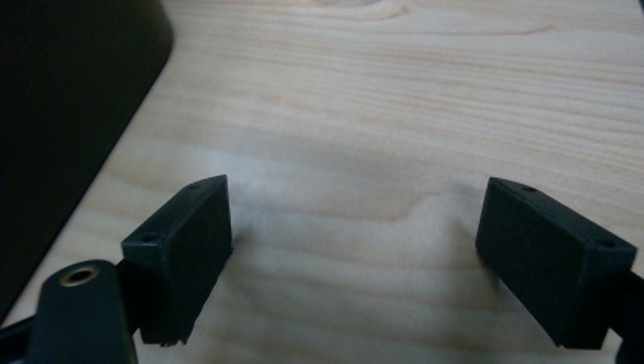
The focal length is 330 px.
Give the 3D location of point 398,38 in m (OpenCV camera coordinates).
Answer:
(0.035, -0.064, 0.145)

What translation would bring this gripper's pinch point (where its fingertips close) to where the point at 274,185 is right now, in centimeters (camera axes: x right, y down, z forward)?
(-2.5, -0.7, 0.0)

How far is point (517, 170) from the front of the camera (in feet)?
0.374

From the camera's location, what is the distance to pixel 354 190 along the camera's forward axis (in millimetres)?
111

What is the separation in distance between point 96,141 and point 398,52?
0.398ft

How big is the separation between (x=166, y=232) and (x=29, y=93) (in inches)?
2.50

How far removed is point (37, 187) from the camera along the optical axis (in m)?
0.093

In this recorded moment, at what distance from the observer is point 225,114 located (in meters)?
0.127

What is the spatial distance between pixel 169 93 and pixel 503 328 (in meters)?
0.142

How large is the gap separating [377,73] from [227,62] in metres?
0.064

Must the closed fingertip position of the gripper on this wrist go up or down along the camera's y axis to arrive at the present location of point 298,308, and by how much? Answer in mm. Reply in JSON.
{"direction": "down", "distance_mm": 28}

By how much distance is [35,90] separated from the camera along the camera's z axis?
0.288 feet

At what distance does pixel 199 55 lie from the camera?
0.142 m

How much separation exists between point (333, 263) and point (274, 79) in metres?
0.079

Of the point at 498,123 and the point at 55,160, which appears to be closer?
the point at 55,160

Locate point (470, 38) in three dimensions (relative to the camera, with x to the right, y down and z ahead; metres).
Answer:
(0.066, -0.064, 0.145)

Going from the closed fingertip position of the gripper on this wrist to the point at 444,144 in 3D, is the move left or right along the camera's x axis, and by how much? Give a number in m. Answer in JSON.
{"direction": "right", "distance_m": 0.036}

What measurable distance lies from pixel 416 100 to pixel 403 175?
0.113 feet

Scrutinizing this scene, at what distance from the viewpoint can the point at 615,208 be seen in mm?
107

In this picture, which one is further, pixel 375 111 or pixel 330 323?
pixel 375 111

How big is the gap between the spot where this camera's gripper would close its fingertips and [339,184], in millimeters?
8

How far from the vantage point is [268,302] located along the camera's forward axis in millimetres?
95

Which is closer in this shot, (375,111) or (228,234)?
(228,234)

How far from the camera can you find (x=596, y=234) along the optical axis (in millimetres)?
62

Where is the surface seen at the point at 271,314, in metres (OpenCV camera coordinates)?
(-0.014, 0.038, 0.094)
